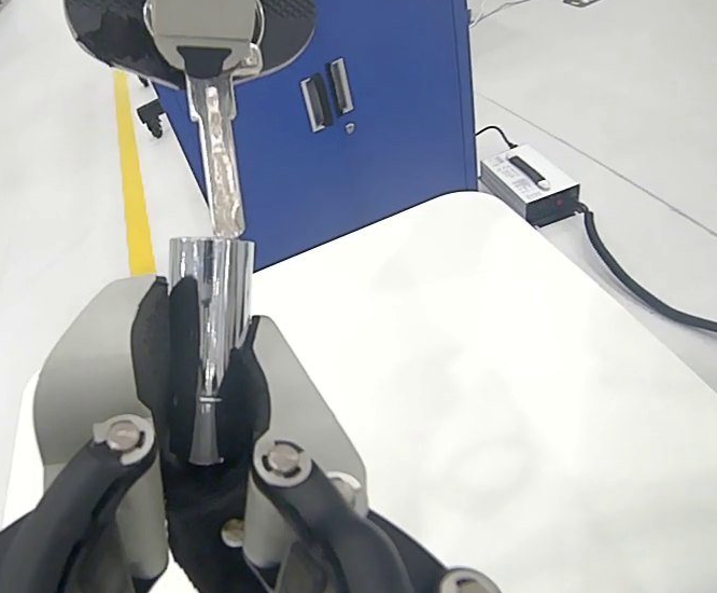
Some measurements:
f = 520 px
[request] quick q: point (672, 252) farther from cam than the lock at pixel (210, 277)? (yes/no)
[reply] yes
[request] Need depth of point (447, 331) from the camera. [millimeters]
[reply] 506 mm
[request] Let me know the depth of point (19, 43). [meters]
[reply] 5.014 m
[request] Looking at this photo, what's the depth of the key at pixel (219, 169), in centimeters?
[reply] 12.1 cm
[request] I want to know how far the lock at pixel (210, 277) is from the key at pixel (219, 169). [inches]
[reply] 1.1 in
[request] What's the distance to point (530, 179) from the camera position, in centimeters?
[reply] 154.9 cm
